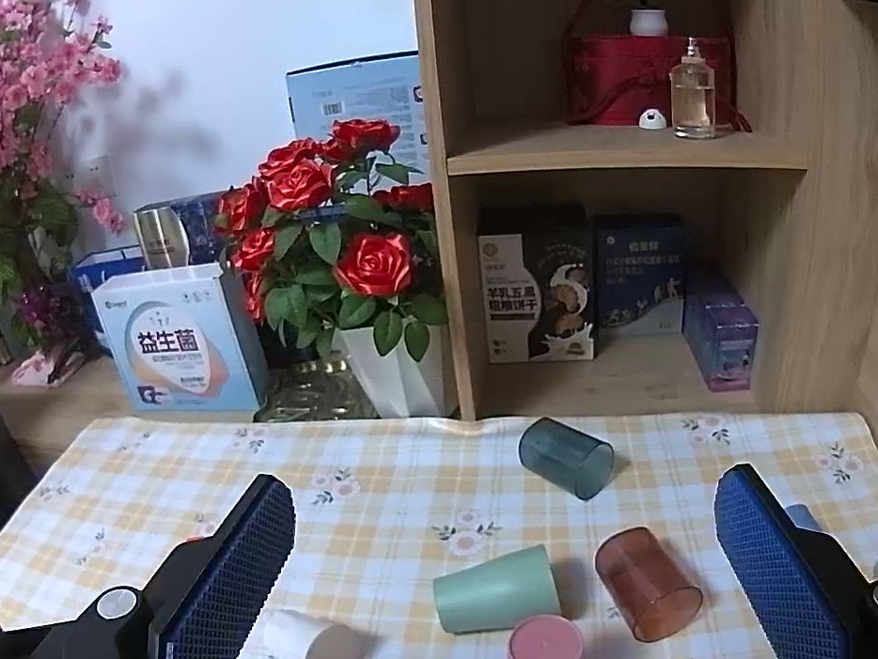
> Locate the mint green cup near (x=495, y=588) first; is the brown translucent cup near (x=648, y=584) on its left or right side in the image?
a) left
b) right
b) right
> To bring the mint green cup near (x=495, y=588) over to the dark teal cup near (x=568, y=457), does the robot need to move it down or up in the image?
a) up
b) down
a) up
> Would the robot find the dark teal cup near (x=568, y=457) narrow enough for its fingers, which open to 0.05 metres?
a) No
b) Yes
a) No
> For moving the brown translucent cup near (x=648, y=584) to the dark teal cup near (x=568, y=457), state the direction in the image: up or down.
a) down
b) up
b) up
